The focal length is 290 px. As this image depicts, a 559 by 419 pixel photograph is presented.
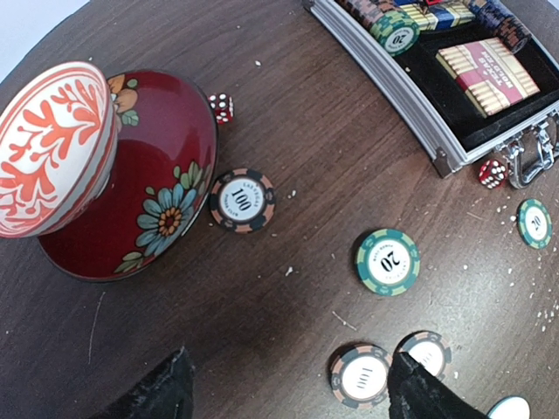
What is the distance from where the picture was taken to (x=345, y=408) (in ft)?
0.49

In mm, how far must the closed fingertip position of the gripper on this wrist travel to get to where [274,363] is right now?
72

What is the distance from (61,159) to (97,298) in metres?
0.10

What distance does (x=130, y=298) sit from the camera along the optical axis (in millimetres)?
166

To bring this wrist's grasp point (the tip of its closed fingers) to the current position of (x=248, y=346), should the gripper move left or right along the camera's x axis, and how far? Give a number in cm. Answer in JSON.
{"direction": "left", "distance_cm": 2.4}

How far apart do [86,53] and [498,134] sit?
37.3 centimetres

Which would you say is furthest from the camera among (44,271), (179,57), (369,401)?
(179,57)

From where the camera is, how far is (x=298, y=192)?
18.3cm

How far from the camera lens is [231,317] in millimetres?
164

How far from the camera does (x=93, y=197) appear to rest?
0.14 metres

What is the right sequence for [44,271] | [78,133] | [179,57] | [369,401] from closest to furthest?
[78,133] < [369,401] < [44,271] < [179,57]

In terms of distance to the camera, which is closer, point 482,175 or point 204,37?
point 482,175

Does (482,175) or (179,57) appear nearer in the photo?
(482,175)

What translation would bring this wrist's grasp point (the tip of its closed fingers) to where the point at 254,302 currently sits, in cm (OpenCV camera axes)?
(-2.0, -0.4, 7.3)

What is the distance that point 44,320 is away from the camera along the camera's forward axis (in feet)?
0.52

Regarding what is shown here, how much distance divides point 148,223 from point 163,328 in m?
0.07

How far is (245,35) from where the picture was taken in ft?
0.72

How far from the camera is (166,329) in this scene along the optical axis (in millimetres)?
161

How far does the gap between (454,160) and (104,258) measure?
0.23 m

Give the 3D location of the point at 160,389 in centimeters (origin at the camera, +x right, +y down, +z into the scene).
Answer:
(-3.6, 4.9, 6.9)

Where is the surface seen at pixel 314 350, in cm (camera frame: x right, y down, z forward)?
(1.6, 7.7, 15.9)

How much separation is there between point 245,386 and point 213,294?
0.06m

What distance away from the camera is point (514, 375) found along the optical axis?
0.15 m

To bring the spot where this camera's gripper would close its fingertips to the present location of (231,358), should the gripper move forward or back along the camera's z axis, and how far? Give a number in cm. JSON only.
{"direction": "forward", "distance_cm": 6.4}

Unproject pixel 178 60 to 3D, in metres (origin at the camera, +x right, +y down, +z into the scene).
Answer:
(-0.091, -0.133, 0.212)

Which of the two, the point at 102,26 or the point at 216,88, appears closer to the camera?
the point at 216,88

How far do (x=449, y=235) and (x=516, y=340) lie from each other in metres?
0.10
